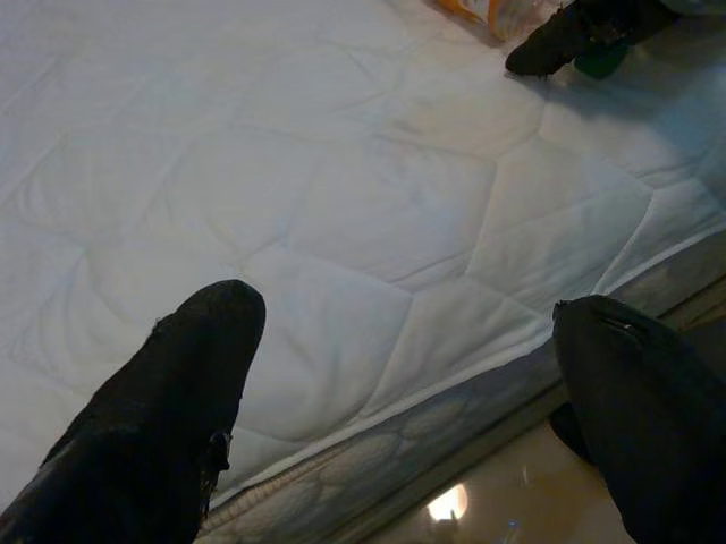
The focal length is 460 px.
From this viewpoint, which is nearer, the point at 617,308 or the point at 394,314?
the point at 617,308

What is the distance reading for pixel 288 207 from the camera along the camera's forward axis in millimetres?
325

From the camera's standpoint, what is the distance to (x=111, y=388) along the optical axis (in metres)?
0.064

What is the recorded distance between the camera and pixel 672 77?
0.350 metres

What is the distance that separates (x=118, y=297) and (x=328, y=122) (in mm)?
192

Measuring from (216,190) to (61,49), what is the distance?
26.3 cm

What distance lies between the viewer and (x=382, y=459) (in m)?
0.369

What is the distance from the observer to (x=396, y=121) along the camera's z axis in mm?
353

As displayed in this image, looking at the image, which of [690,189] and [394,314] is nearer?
[394,314]

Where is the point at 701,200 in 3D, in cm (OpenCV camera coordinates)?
(24.5, -5.0, 34.4)

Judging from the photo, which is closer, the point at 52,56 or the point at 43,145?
the point at 43,145

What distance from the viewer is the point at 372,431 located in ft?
1.080

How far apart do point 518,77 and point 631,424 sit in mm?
340

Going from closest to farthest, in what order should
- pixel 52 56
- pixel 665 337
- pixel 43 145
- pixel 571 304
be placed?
pixel 665 337
pixel 571 304
pixel 43 145
pixel 52 56

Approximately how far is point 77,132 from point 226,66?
13.3 cm

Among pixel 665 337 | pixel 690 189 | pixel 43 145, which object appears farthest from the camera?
pixel 43 145

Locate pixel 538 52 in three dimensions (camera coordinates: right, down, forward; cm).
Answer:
(11.9, -15.1, 32.9)

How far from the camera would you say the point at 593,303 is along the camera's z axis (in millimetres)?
94

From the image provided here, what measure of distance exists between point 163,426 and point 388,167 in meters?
0.291

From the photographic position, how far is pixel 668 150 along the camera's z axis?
0.338 m

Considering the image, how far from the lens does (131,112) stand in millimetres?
389

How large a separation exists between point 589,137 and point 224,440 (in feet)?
1.114

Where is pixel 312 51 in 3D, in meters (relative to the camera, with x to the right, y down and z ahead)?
(-0.047, -0.185, 0.402)
